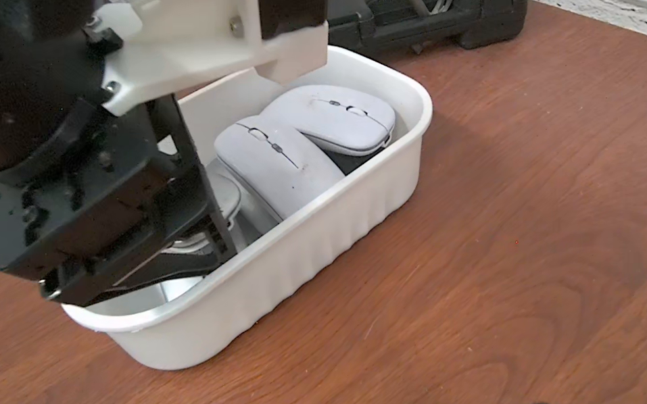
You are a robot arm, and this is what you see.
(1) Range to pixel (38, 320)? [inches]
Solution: 12in
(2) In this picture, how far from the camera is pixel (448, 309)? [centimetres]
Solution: 26cm
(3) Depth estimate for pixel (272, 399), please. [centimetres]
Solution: 24cm
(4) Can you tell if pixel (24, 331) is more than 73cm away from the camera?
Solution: No
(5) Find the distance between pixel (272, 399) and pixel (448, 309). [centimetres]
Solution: 11cm
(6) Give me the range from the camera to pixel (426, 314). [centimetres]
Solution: 26cm
